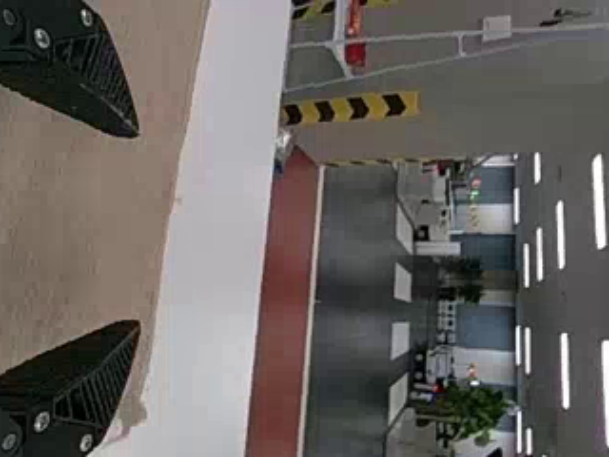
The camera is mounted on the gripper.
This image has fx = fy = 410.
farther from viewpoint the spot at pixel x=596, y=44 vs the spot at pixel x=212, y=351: the spot at pixel x=596, y=44
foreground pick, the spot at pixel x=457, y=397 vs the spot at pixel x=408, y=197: the spot at pixel x=408, y=197
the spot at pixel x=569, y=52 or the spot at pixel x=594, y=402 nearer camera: the spot at pixel x=569, y=52
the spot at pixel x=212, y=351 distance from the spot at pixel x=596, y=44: 2.1 m
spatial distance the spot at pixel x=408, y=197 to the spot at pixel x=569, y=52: 5.0 m
